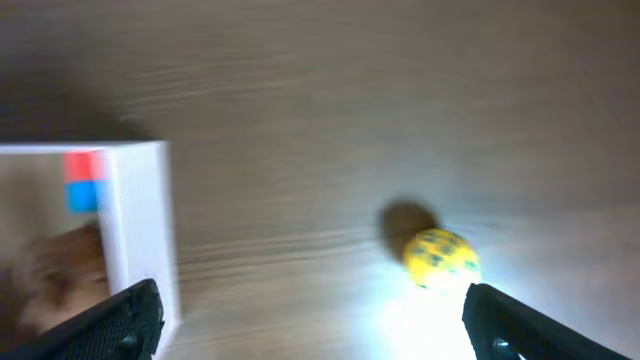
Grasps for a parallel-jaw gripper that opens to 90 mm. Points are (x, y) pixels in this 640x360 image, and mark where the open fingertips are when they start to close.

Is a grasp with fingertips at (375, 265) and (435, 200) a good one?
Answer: No

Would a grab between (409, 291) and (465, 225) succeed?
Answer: Yes

